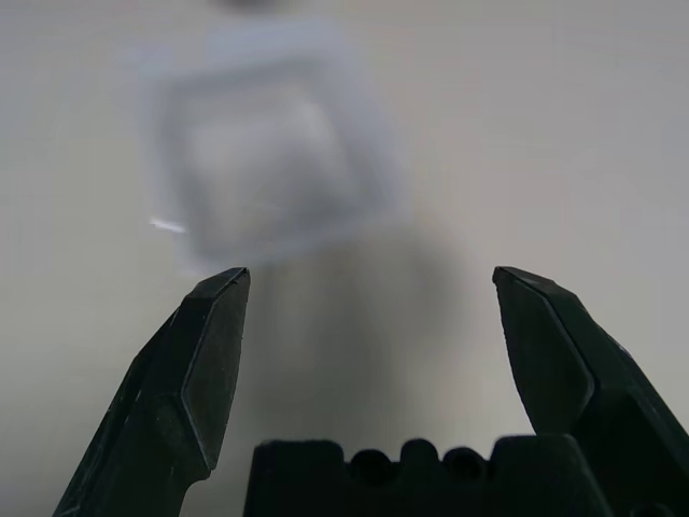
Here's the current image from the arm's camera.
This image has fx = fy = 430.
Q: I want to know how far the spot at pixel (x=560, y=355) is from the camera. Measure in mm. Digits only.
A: 87
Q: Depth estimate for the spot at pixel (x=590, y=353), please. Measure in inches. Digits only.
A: 3.2
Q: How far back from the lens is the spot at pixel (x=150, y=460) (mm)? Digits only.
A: 73
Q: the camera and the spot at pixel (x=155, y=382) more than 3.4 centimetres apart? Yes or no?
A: Yes
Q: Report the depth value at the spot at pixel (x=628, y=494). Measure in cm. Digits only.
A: 7.2
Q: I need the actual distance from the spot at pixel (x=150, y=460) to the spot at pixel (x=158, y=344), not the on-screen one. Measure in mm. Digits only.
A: 24
